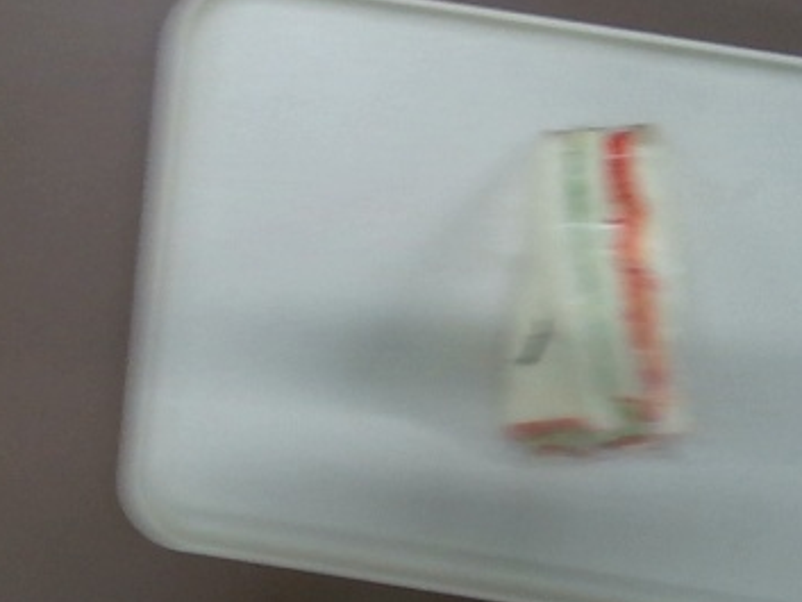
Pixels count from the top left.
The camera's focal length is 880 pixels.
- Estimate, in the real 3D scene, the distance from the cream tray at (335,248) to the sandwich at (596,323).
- Roughly 0.123 m
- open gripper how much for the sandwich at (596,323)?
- Roughly 0.073 m
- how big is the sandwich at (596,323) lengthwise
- Roughly 0.146 m
